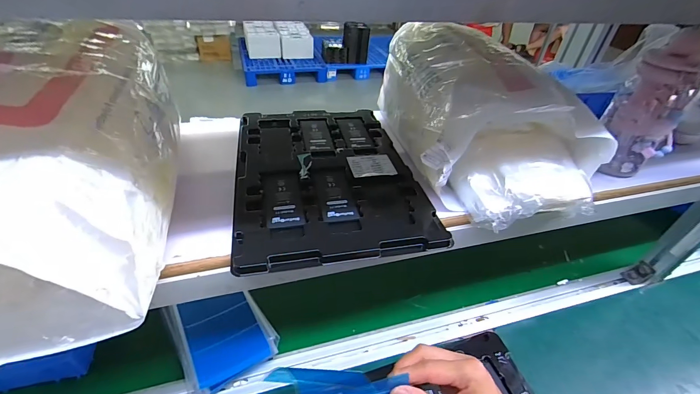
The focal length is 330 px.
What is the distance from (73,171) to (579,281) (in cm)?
76.0

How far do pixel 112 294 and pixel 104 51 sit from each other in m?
0.267

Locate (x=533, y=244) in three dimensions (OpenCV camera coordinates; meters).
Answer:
(0.385, 0.100, 0.687)

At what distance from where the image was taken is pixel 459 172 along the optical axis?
15.76 inches

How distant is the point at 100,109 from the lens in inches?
10.83

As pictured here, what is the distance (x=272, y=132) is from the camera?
1.688 feet

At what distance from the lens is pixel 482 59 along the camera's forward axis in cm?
41.0

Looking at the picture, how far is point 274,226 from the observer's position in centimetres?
35.5

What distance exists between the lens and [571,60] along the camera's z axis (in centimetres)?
68.7

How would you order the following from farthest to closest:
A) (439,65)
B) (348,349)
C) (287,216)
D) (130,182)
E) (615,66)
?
(615,66)
(348,349)
(439,65)
(287,216)
(130,182)

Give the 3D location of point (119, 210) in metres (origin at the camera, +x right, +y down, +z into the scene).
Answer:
(-0.169, 0.010, 0.241)

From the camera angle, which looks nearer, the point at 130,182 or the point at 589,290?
the point at 130,182

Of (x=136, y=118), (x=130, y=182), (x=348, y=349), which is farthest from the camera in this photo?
(x=348, y=349)

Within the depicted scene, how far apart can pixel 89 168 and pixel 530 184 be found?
1.372 ft

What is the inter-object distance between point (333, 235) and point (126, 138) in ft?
0.682

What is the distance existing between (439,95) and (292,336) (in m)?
0.512

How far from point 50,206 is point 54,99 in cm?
11.3

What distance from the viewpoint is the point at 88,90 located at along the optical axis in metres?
0.286

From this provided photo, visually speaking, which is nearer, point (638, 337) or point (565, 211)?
point (565, 211)

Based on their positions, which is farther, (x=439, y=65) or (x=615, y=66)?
(x=615, y=66)

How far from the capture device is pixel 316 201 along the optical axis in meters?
0.391

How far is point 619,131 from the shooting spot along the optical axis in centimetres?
45.7

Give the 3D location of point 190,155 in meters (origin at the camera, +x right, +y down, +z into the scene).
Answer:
(-0.229, -0.060, 0.472)
